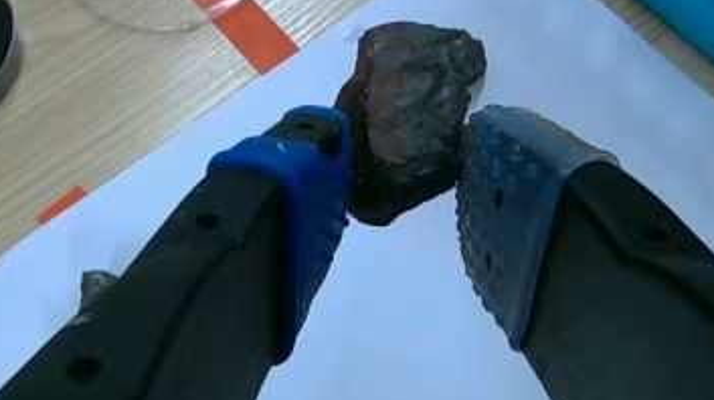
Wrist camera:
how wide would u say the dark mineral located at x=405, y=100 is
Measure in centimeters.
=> 2.3 centimeters
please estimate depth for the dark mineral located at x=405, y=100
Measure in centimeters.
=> 13.1 centimeters
